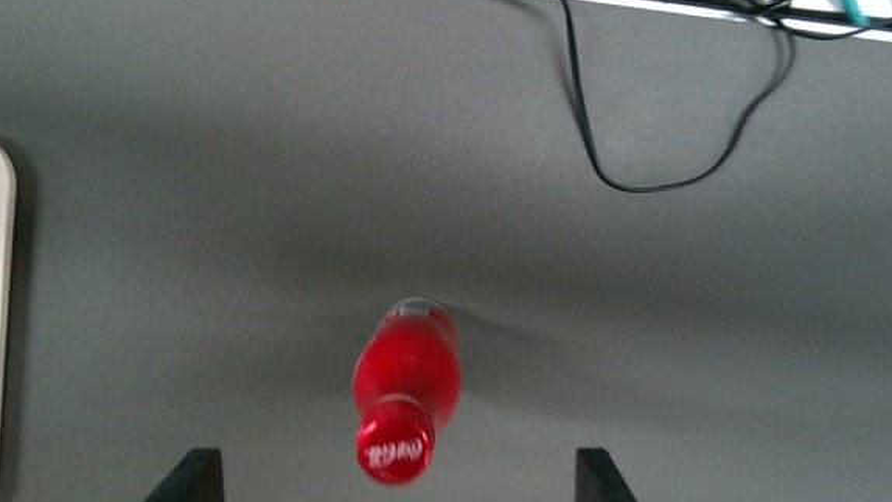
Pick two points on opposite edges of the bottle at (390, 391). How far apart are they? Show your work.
True span ≈ 4.8 cm
Endpoints: (353, 391), (459, 391)
Span in the image = 459 − 353 = 106 px
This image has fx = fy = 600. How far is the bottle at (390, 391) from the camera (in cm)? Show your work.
Depth = focal length × true span ÷ span in the image = 600 × 4.8 ÷ 106 = 27.2 cm
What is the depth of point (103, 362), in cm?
39.6
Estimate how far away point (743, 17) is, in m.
0.37
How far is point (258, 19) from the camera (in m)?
0.38
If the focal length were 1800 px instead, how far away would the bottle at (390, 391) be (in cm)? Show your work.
Depth = focal length × true span ÷ span in the image = 1800 × 4.8 ÷ 106 = 81.5 cm
